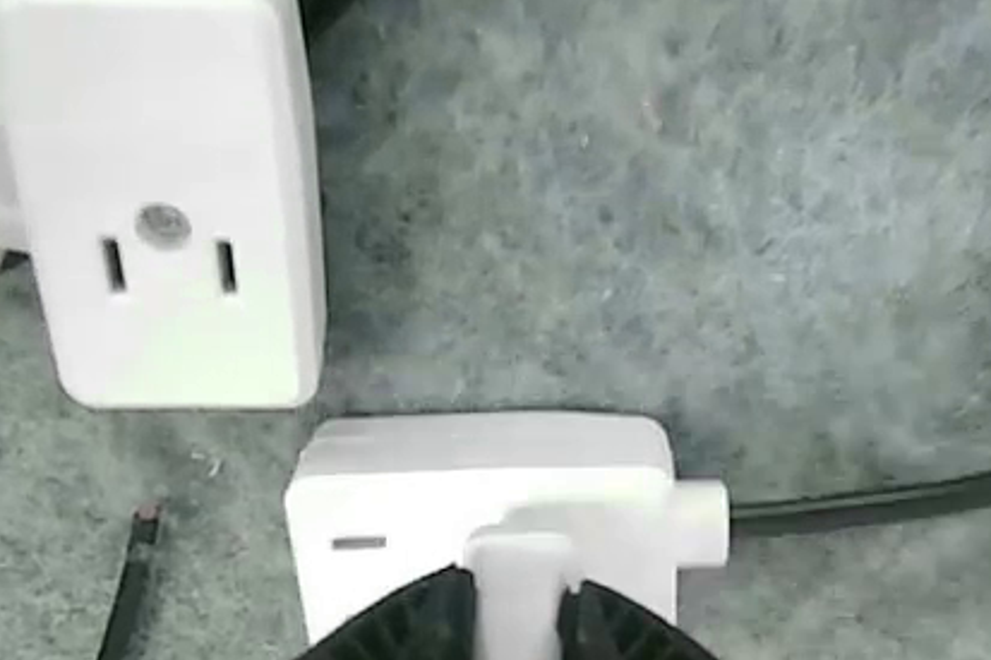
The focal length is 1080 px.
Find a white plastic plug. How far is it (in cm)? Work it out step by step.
Location: (152, 49)
Edge pixels: (12, 158), (313, 133)
Apparent span = sqrt((313 - 12)^2 + (158 - 133)^2) = 302 px
Real span ≈ 3.1 cm
Depth = focal length * real span / apparent span = 1080 * 3.1 / 302 = 11.1 cm
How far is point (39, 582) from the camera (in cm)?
16.1
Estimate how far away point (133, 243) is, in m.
0.118
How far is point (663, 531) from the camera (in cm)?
13.9
